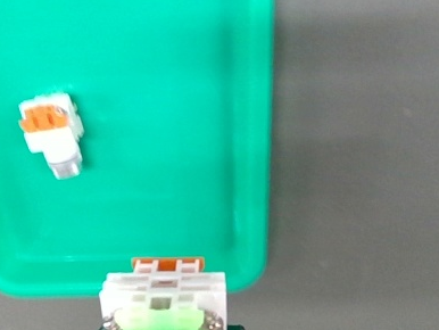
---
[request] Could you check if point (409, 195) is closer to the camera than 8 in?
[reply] Nope.
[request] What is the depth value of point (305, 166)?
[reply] 15.0 in.
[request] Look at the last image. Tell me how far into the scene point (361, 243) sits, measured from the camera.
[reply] 16.5 in.
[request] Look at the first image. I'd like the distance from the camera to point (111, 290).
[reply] 4.9 in.
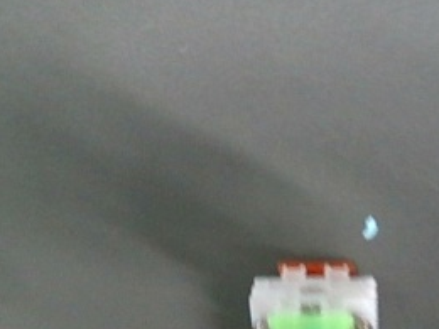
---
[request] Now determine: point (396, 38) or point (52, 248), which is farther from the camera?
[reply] Point (52, 248).
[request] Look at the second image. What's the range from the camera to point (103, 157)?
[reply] 7.9 in.
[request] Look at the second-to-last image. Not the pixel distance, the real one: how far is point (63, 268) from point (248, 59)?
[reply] 10.3 in.
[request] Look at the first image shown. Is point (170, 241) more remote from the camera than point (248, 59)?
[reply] Yep.
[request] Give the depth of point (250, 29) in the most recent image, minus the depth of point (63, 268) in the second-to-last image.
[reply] -9.3 in.
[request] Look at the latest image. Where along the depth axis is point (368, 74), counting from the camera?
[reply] 6.9 in.
